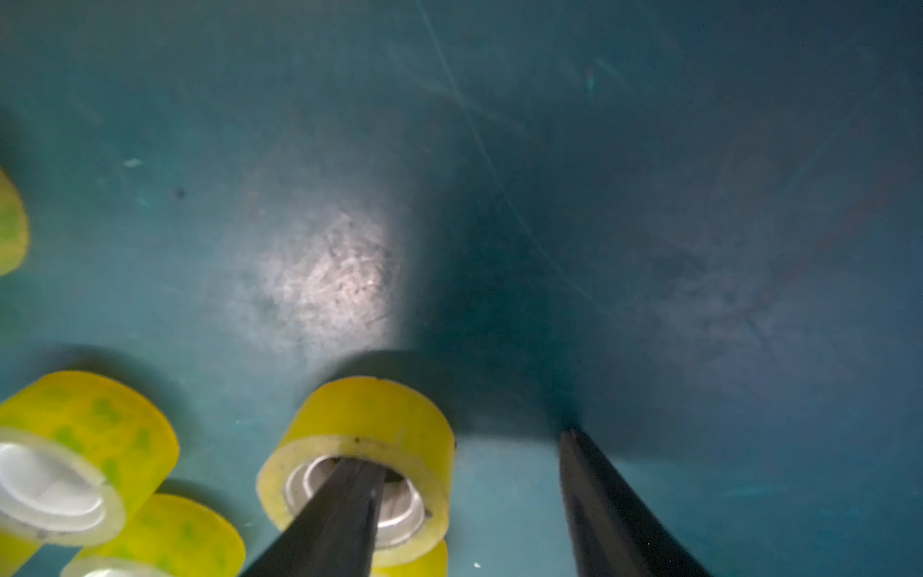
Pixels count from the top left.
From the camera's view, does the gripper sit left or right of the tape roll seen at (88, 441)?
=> right
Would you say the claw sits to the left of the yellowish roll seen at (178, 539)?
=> no
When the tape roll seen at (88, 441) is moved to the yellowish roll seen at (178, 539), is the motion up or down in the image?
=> down
